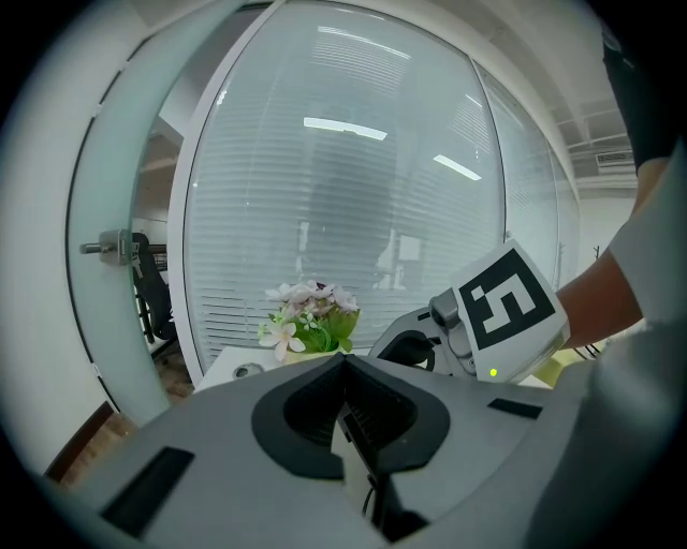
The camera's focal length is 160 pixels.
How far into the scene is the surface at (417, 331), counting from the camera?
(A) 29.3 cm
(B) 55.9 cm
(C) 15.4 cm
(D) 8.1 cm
(C)
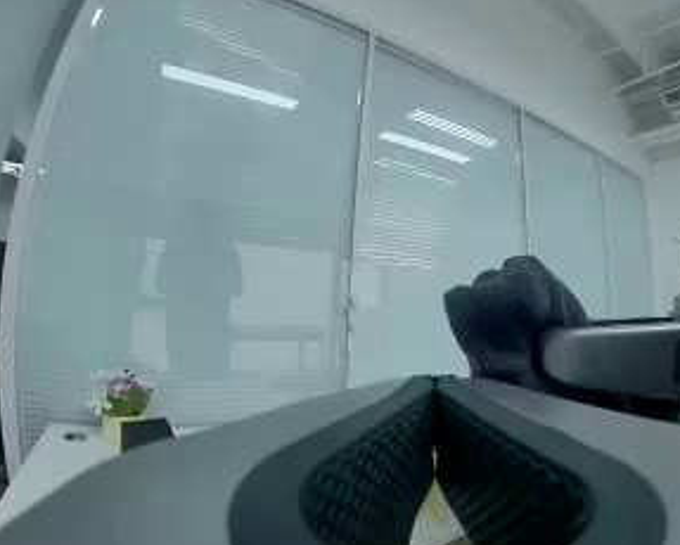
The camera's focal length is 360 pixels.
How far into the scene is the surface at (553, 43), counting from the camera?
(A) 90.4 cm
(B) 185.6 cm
(B)
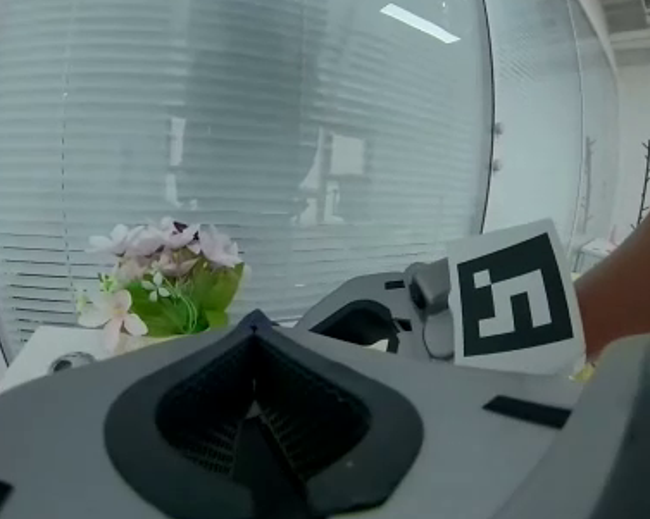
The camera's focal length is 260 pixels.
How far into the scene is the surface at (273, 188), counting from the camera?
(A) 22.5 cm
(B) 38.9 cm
(B)
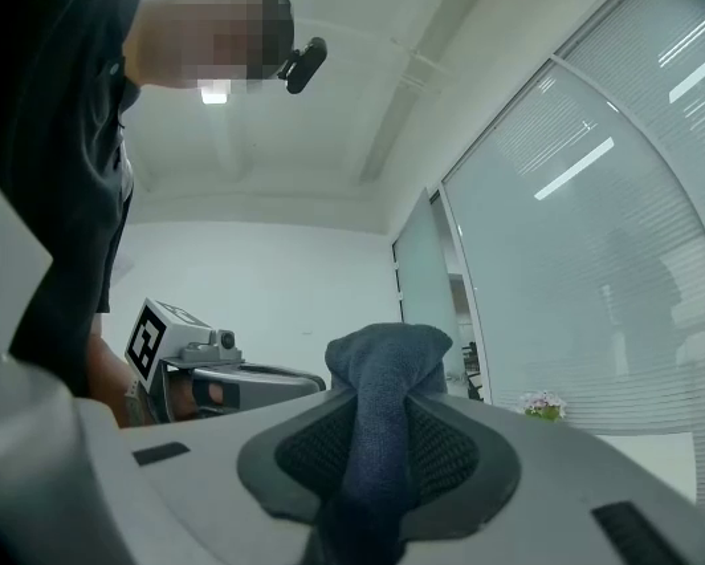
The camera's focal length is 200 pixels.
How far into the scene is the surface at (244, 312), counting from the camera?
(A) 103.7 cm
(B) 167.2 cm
(B)
